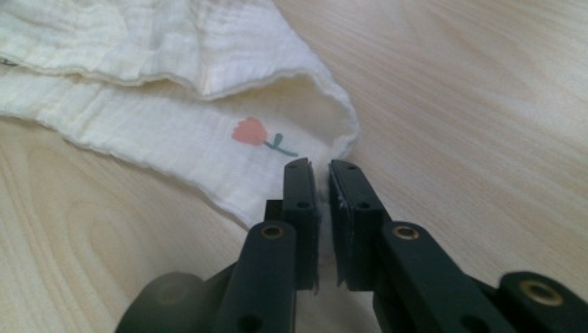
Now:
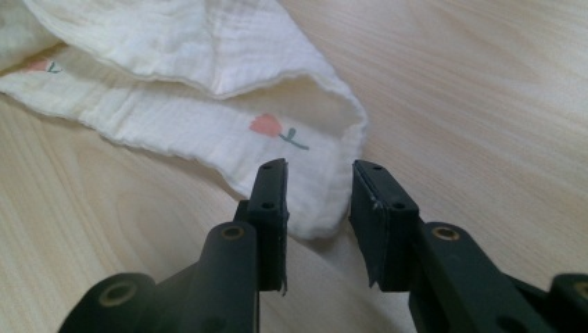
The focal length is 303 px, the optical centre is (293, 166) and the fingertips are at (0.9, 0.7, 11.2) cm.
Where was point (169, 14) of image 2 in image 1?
[152, 6]
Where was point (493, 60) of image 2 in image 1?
[487, 73]
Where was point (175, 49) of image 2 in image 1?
[159, 44]
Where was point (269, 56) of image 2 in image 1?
[260, 53]
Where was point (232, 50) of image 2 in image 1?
[219, 46]
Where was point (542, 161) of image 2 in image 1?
[534, 188]
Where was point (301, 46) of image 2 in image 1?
[296, 43]
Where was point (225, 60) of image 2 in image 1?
[212, 56]
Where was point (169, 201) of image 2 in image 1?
[128, 214]
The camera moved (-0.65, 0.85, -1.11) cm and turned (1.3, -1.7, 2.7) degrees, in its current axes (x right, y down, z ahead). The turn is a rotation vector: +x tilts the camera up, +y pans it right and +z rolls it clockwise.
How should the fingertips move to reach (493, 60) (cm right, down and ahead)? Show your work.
Match in image 1: (487, 73)
Lens distortion: small
With the camera's turn undone = (487, 73) rotated by (-1.3, 1.7, -2.7) degrees = (494, 69)
Parallax in y = 69 - 60 = 9 px, too small to triangulate
Estimated depth ≈ 14.8 cm
Right of the camera = (x - centre x) * depth / focal length = (493 - 293) * 14.8 / 303 = 9.8 cm
Down from the camera = (y - centre y) * depth / focal length = (60 - 166) * 14.8 / 303 = -5.2 cm
Offset = (right, down, depth) - fingertips = (9.8, -5.2, 14.8) - (0.9, 0.7, 11.2) = (8.9, -5.9, 3.6) cm
Between the fingers? no
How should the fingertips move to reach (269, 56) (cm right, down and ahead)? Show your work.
Match in image 1: (260, 53)
Lens distortion: small
With the camera's turn undone = (260, 53) rotated by (-1.3, 1.7, -2.7) degrees = (264, 63)
Parallax in y = 63 - 56 = 7 px, too small to triangulate
Estimated depth ≈ 13.1 cm
Right of the camera = (x - centre x) * depth / focal length = (269 - 293) * 13.1 / 303 = -1.0 cm
Down from the camera = (y - centre y) * depth / focal length = (56 - 166) * 13.1 / 303 = -4.8 cm
Offset = (right, down, depth) - fingertips = (-1.0, -4.8, 13.1) - (0.9, 0.7, 11.2) = (-1.9, -5.5, 1.9) cm
Between the fingers? no
